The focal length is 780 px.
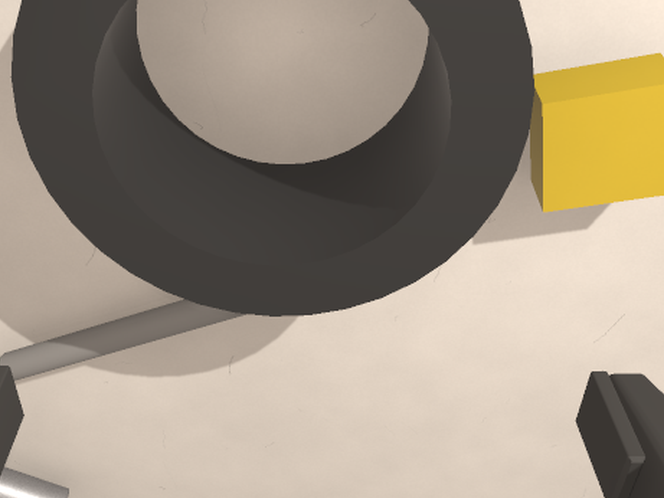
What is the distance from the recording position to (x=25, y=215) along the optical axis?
238mm

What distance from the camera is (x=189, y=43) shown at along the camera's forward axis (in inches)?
8.11

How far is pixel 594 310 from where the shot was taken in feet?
0.860

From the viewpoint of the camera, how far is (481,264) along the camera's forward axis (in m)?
0.250

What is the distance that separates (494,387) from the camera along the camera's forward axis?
28.5 centimetres

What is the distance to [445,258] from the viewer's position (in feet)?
0.618

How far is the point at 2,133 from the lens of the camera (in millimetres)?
221

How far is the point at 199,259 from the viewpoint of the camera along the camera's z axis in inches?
7.42

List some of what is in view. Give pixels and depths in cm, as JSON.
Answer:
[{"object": "block", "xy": [604, 133], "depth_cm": 20.4}, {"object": "pen", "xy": [111, 337], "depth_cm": 25.6}]
